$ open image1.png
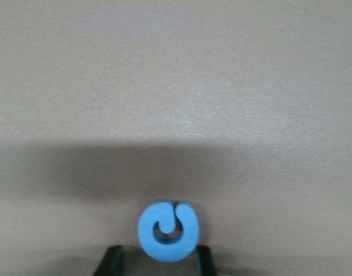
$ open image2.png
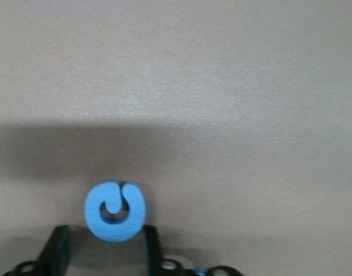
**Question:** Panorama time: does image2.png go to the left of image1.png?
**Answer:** no

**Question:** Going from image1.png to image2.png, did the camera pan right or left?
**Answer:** right

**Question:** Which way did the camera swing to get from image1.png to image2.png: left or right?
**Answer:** right

